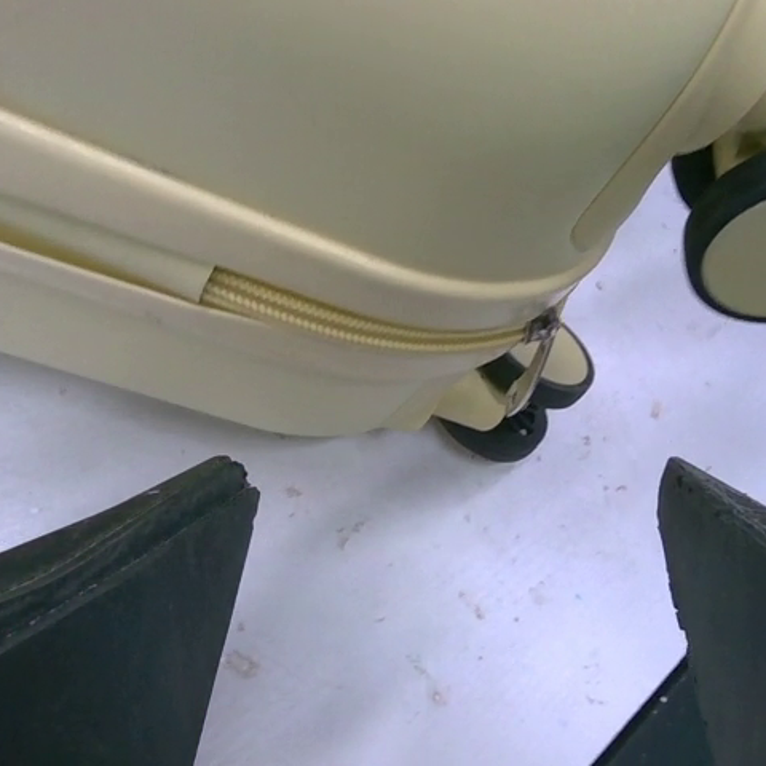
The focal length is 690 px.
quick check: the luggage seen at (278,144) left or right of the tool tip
left
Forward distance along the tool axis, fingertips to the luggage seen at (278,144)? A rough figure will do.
3 centimeters
